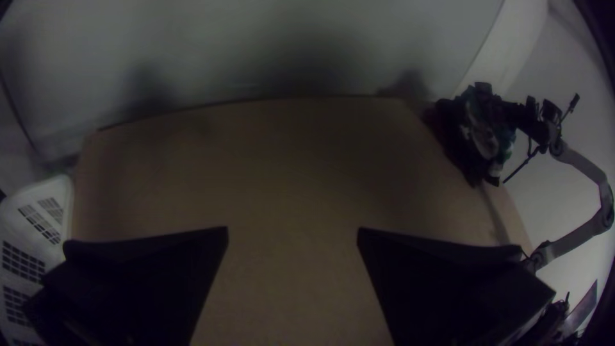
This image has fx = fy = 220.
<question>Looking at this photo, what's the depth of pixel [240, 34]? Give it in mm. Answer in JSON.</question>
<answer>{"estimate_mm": 438}</answer>
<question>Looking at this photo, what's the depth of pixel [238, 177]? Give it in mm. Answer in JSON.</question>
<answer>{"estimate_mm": 373}</answer>
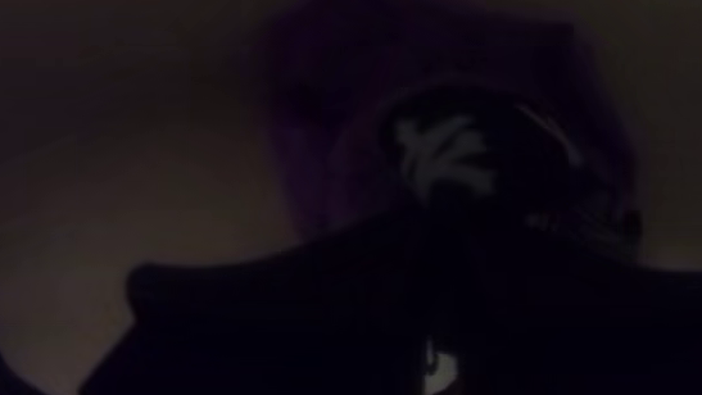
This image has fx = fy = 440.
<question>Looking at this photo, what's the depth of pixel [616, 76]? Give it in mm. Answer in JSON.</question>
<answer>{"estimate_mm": 249}</answer>
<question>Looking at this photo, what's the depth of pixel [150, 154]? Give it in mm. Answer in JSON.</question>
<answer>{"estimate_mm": 199}</answer>
